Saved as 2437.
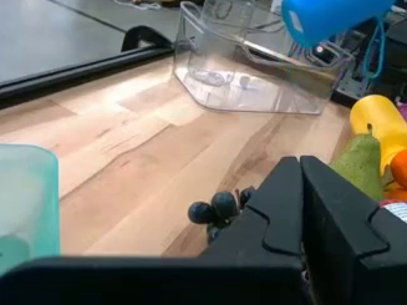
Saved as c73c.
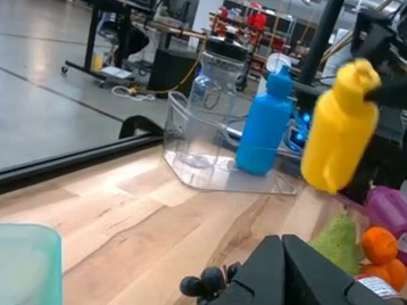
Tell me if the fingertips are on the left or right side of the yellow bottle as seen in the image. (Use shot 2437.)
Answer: left
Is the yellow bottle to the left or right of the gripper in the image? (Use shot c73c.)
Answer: right
